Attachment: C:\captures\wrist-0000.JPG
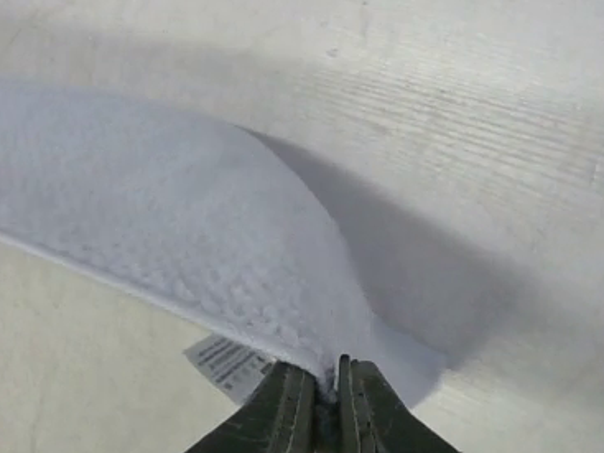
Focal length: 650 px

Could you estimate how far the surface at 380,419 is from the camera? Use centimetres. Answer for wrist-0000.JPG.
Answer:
9.7 cm
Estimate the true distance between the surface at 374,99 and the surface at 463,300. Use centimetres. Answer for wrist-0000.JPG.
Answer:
11.7 cm
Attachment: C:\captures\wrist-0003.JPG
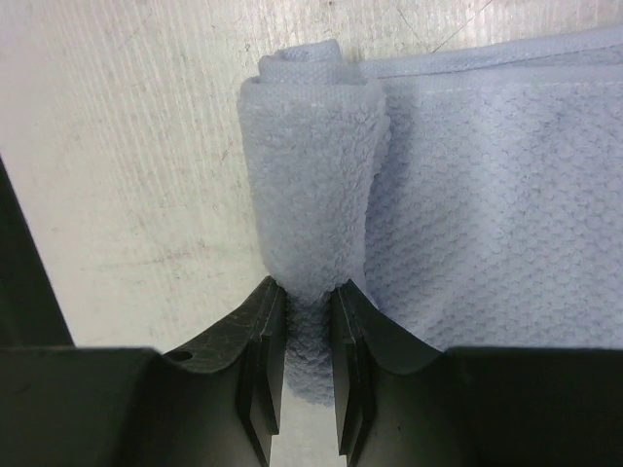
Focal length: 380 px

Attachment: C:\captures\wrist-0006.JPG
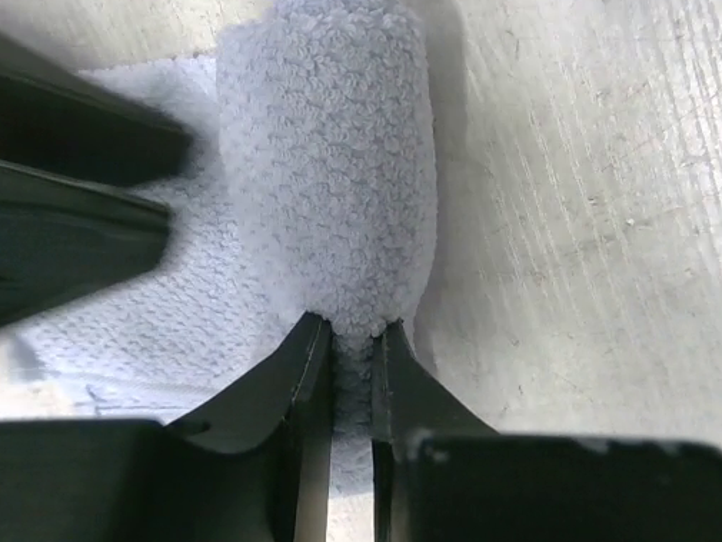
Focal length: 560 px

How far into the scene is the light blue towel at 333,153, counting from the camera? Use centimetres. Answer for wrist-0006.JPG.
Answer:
12.6 cm
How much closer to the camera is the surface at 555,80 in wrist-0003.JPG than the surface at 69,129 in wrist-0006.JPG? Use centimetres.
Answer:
3.2 cm
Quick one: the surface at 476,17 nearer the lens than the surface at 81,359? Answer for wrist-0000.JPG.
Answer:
Yes
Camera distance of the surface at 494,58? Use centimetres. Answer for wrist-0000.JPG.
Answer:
32.2 cm
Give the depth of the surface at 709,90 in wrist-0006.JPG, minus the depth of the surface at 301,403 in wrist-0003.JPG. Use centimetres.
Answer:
-7.4 cm
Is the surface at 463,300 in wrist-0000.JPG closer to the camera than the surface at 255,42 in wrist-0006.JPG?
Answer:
No
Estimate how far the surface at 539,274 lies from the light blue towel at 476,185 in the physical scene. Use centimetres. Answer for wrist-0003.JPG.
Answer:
4.3 cm
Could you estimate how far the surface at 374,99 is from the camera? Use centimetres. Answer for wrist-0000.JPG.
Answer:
35.2 cm
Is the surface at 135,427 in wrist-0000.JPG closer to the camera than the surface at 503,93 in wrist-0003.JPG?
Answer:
No
